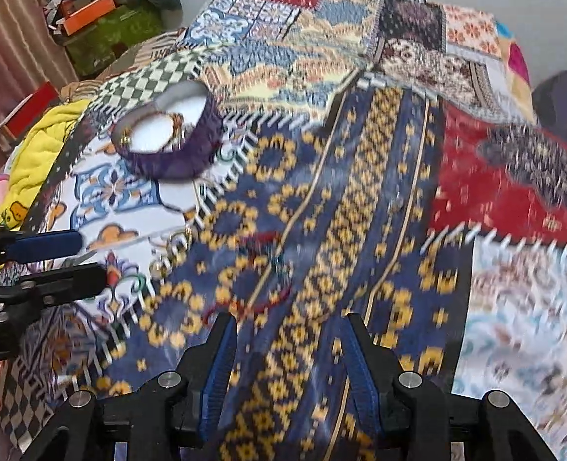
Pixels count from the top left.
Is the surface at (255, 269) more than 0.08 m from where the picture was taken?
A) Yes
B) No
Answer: A
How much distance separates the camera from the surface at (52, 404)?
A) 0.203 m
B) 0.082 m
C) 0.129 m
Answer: C
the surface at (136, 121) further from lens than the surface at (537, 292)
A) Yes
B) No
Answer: A
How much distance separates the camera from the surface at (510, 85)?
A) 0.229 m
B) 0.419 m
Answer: B
